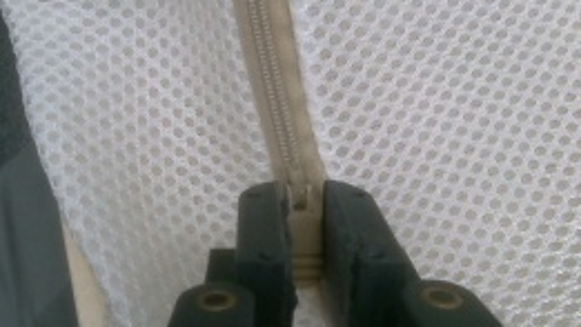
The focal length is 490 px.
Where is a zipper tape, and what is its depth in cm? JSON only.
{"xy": [277, 90], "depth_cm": 10.7}
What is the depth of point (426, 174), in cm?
10.8
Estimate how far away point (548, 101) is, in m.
0.113
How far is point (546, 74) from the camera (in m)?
0.117
